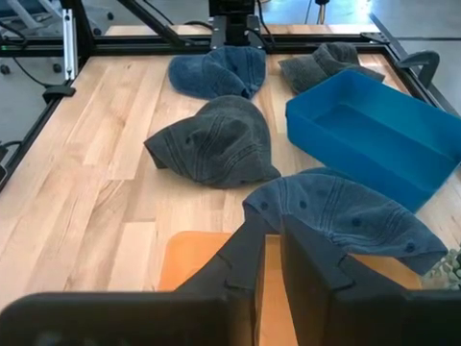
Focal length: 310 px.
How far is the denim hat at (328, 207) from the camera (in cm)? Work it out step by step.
Real size ≈ 18.0 cm
Opposite edges: (261, 187), (441, 242)
Apparent size = √((441 - 261)² + (242 - 187)²) = 188 px
Depth = focal length · real size / apparent size = 310 · 18.0 / 188 = 29.7 cm
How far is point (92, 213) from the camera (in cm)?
43.1
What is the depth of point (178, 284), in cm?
36.1
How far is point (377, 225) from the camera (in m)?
0.312
